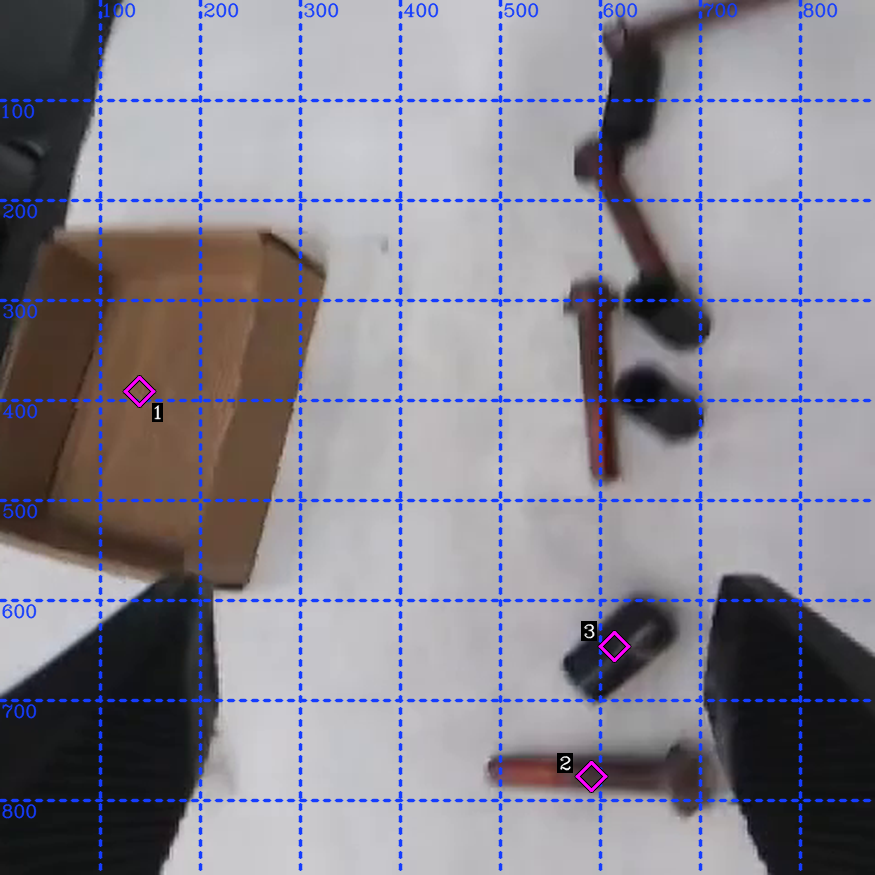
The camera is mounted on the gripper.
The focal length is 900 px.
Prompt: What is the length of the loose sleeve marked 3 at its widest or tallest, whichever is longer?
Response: approximately 3.8 centimeters

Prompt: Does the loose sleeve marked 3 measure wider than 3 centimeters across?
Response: no

